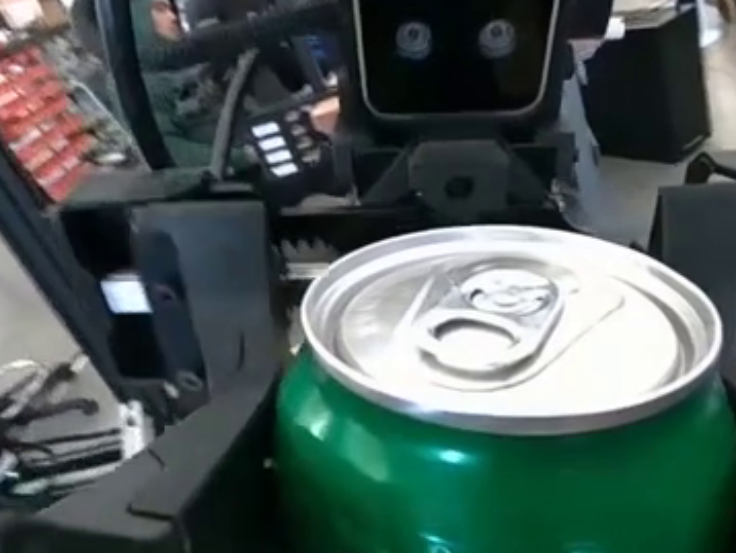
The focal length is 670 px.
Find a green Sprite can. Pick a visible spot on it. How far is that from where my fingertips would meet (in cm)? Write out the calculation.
Where the fingertips would meet: at (492, 397), depth: about 10.9 cm
Green Sprite can: at (506, 438), depth: about 7.3 cm
Forward = object depth - fingertip depth = 7.3 - 10.9 = -3.6 cm
Right of the fingertips: about -0.2 cm
Down from the fingertips: about -0.2 cm
Distance = sqrt(forward^2 + right^2 + down^2) = sqrt((-3.6)^2 + (-0.2)^2 + (-0.2)^2) = 3.6 cm
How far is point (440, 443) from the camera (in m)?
0.074
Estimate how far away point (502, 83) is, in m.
0.158
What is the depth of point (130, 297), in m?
0.147
